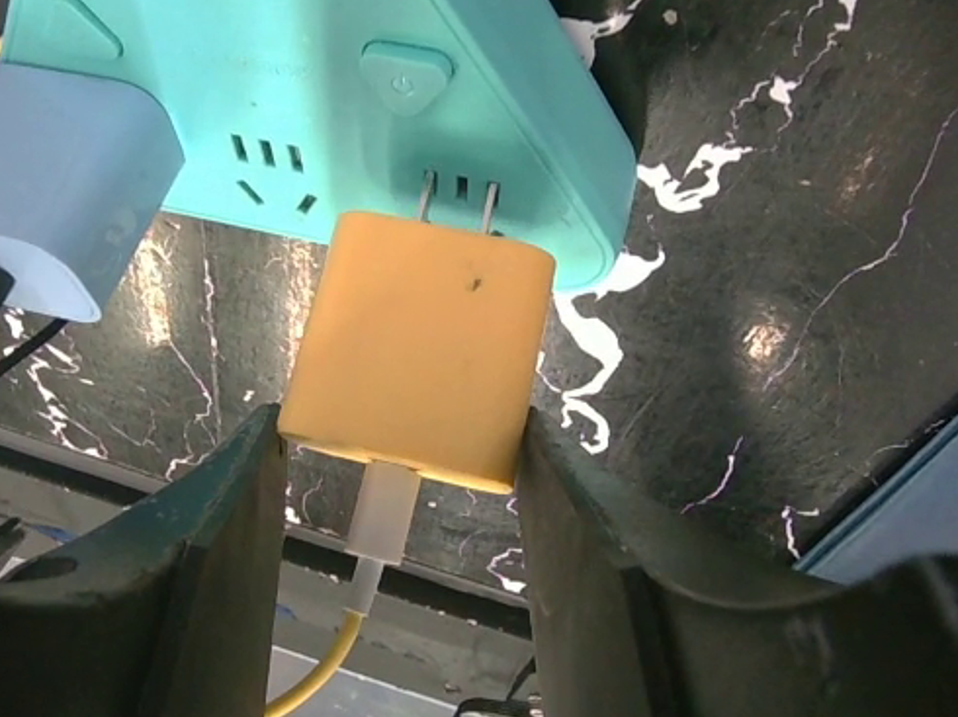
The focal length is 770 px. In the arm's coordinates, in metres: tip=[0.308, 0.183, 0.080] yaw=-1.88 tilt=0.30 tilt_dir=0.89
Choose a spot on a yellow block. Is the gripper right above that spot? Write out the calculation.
Yellow block: at (425, 331)
Going straight down, the gripper lands at: (403, 414)
Gap right in the image ≈ 0.004 m
Gap up in the image ≈ 0.026 m
Image right, in the arm's axes = (cos(yaw), sin(yaw)) = (cos(-1.88), sin(-1.88)) = (-0.304, -0.953)
Image up, in the arm's axes = (-sin(yaw), cos(yaw)) = (0.953, -0.304)
Move = gap right * image right + gap up * image up = 0.004 * (-0.304, -0.953) + 0.026 * (0.953, -0.304) = (0.024, -0.012) m
Goal = tip + move = (0.308, 0.183) + (0.024, -0.012) = (0.332, 0.171) m
Length of the move = sqrt(0.024^2 + (-0.012)^2) = 0.027 m
Lined up (within 0.02 m)? 0.027 >= 0.02, so no
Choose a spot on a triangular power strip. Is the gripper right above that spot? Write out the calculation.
Triangular power strip: at (333, 14)
Going straight down, the gripper lands at: (403, 414)
Gap right in the image ≈ -0.020 m
Gap up in the image ≈ 0.066 m
Image right, in the arm's axes = (cos(yaw), sin(yaw)) = (cos(-1.88), sin(-1.88)) = (-0.304, -0.953)
Image up, in the arm's axes = (-sin(yaw), cos(yaw)) = (0.953, -0.304)
Move = gap right * image right + gap up * image up = -0.020 * (-0.304, -0.953) + 0.066 * (0.953, -0.304) = (0.069, -0.001) m
Goal = tip + move = (0.308, 0.183) + (0.069, -0.001) = (0.377, 0.182) m
Length of the move = sqrt(0.069^2 + (-0.001)^2) = 0.069 m
Lined up (within 0.02 m)? 0.069 >= 0.02, so no
